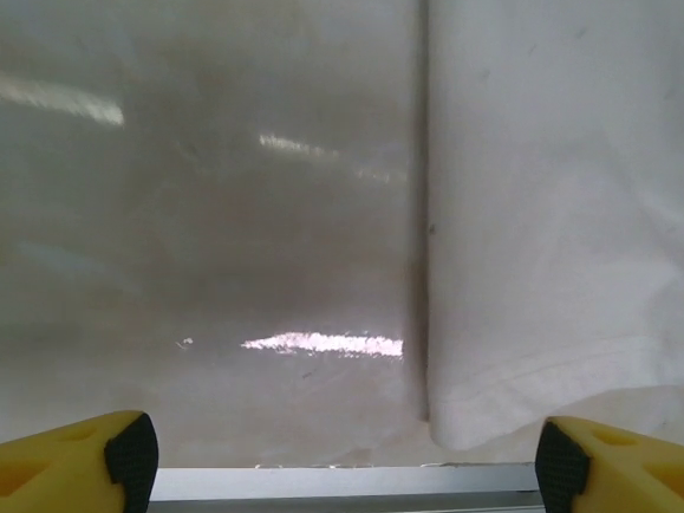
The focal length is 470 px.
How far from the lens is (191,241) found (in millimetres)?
117

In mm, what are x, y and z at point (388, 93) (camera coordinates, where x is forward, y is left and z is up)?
(123, -12, 43)

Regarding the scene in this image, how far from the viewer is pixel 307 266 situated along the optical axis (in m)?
0.127

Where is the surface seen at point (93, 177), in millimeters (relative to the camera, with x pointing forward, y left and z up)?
(108, 58, 18)

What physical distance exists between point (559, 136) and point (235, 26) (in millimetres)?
97

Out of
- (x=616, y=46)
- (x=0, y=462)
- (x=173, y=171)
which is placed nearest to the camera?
(x=0, y=462)

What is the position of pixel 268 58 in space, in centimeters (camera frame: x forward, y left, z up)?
(11.3, 1.8, 4.8)

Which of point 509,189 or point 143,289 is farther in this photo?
point 509,189

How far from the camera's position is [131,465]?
85 mm

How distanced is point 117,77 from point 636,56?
14.6 cm

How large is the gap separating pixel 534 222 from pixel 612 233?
3.2 cm

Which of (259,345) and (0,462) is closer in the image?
(0,462)

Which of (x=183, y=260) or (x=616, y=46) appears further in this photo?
(x=616, y=46)

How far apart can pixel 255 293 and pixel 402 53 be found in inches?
2.90

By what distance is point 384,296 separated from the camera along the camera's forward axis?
13.6cm

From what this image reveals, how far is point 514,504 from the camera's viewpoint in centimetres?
16.9

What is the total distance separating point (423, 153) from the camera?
12.9 cm

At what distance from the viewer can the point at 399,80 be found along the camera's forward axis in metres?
0.123

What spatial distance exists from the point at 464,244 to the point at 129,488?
10.5 cm

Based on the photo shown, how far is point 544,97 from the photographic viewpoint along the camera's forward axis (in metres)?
0.136

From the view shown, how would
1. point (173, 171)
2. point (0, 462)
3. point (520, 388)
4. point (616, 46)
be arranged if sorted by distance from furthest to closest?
1. point (520, 388)
2. point (616, 46)
3. point (173, 171)
4. point (0, 462)

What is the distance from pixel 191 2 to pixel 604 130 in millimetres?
123

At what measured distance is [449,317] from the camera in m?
0.144
